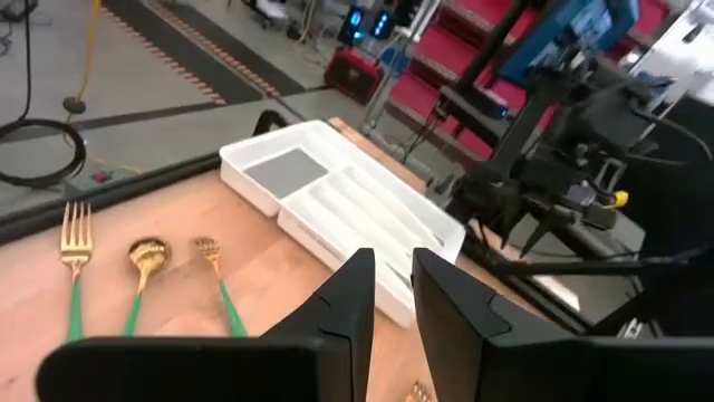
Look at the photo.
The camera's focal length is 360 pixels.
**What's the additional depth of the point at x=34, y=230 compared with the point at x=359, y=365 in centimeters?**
29.2cm

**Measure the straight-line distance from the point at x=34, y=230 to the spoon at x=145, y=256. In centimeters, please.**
10.3cm

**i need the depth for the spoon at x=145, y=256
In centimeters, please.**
39.8cm

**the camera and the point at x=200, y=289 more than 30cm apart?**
Yes

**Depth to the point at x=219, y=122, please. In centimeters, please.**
218.5cm

